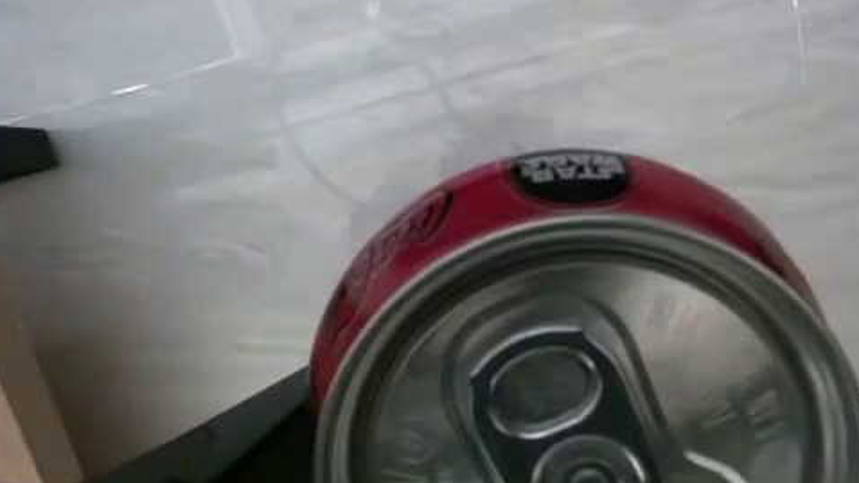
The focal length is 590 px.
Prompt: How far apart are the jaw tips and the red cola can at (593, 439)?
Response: approximately 4.3 cm

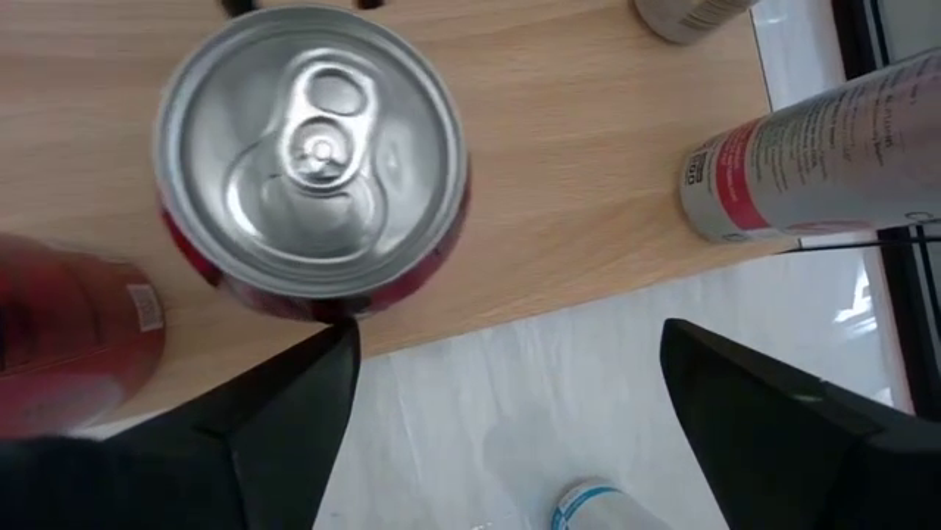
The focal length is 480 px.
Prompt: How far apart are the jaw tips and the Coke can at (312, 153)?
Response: approximately 5.9 cm

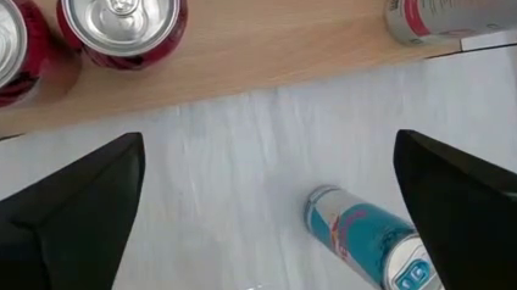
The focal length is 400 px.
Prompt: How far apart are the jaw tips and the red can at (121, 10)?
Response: approximately 11.4 cm

